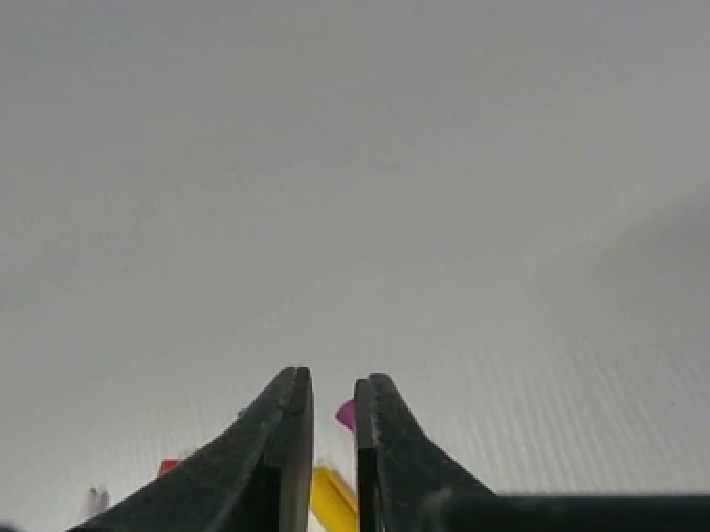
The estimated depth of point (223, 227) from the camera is 37.7 centimeters.
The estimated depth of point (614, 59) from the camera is 33.4 centimeters.
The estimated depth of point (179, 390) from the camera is 35.0 centimeters.
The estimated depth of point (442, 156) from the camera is 34.7 centimeters.
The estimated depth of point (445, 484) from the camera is 9.0 centimeters.
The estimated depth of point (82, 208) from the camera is 41.7 centimeters.
